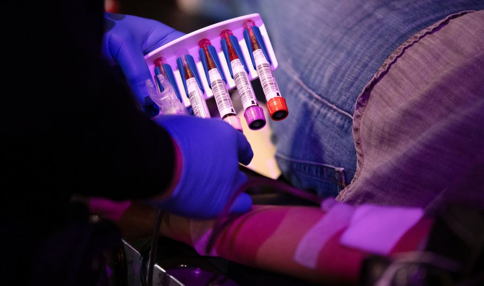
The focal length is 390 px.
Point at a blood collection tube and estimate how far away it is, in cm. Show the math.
Location: (244, 87)
Edge pixels: (224, 30), (259, 128)
Size in pixels = √((259 − 224)² + (128 − 30)²) = 104 px
Real size ≈ 8.8 cm
Distance from the camera = focal length × real size ÷ size in pixels = 390 × 8.8 ÷ 104 = 33.0 cm
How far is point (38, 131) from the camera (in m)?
0.200
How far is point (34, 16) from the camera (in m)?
0.191
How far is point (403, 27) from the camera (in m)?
0.317
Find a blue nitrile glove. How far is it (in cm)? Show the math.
Location: (133, 50)
Edge pixels: (128, 15), (149, 115)
Size in pixels = √((149 − 128)² + (115 − 15)²) = 102 px
Real size ≈ 9.3 cm
Distance from the camera = focal length × real size ÷ size in pixels = 390 × 9.3 ÷ 102 = 35.6 cm
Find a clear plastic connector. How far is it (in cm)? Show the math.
Location: (165, 97)
Edge pixels: (150, 79), (180, 114)
Size in pixels = √((180 − 150)² + (114 − 79)²) = 46 px
Real size ≈ 4.0 cm
Distance from the camera = focal length × real size ÷ size in pixels = 390 × 4.0 ÷ 46 = 33.9 cm
